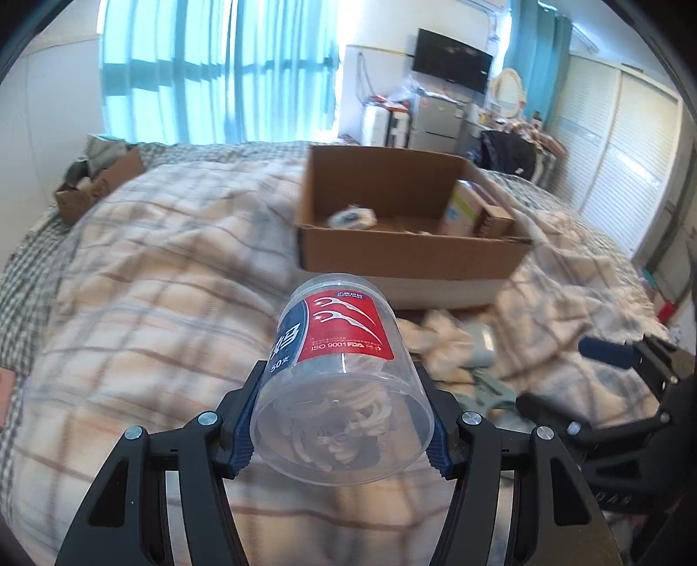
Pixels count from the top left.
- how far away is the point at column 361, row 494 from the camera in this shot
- 11.8 cm
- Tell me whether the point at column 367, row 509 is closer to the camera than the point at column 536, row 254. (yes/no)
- yes
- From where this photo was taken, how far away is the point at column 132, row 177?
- 43.8 cm
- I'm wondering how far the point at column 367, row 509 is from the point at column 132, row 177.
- 70.9 cm
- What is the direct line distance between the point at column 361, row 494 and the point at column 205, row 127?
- 197.6 cm
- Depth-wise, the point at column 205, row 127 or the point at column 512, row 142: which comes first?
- the point at column 512, row 142
